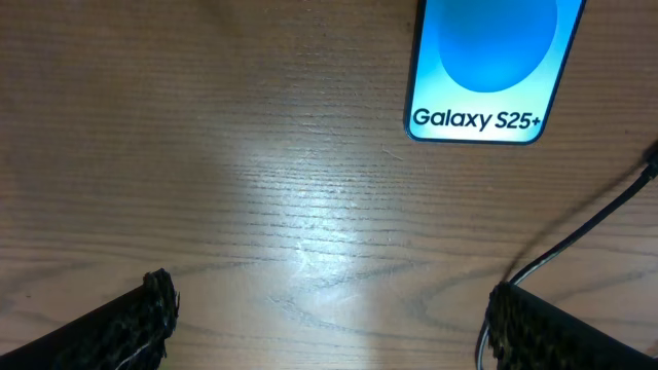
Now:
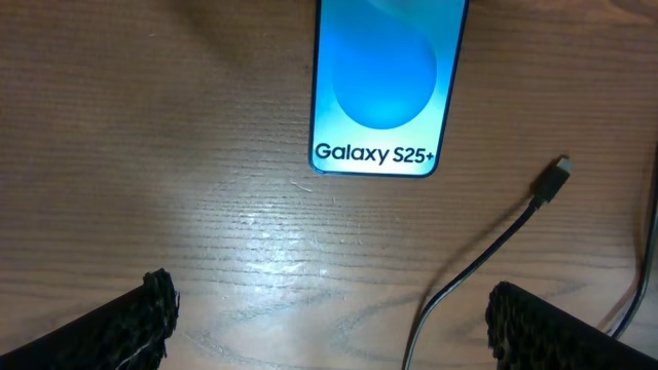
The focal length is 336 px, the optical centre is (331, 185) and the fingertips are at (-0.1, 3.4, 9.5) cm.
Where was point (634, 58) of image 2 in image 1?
out of view
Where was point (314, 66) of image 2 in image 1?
[416, 24]
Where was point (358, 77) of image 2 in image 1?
[466, 35]
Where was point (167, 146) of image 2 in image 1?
[260, 113]
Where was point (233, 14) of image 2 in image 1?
out of view
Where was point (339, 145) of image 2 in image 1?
[439, 110]
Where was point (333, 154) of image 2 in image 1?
[432, 120]
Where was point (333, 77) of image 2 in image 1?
[439, 36]
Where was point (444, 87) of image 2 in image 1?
[562, 45]
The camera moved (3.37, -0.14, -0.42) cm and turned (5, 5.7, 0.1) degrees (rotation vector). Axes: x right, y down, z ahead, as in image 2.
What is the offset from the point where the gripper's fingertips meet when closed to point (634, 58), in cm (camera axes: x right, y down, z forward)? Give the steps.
In image 1: out of view, so can't triangulate
Depth ≈ 19.6 cm
Right of the camera ≈ 18.0 cm
Down from the camera ≈ -7.6 cm
From the fingertips = (right, down, depth) - fingertips = (18.0, -7.6, 19.6) - (-0.1, 3.4, 9.5) = (18.1, -11.0, 10.1) cm
Between the fingers? no
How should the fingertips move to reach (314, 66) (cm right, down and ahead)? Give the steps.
In image 1: (416, 24)
Lens distortion: small
Without the rotation = (416, 24) rotated by (-5, -5.7, -0.1) degrees = (379, 61)
Disparity in x = 379 - 314 = 65 px
Pixels from centre = 379 - 331 = 48 px
Depth = (focal length × move right - pixels from centre × move ahead) / disparity = (336 × 3.37 - 48 × (-0.42)) / 65 = (1132.32 - (-20.16)) / 65 = 1152.48 / 65 = 17.7 cm
Right of the camera = (x - centre x) × depth / focal length = (314 - 331) × 17.7 / 336 = -0.9 cm
Down from the camera = (y - centre y) × depth / focal length = (66 - 185) × 17.7 / 336 = -6.3 cm
From the fingertips = (right, down, depth) - fingertips = (-0.9, -6.3, 17.7) - (-0.1, 3.4, 9.5) = (-0.8, -9.7, 8.2) cm
Between the fingers? no
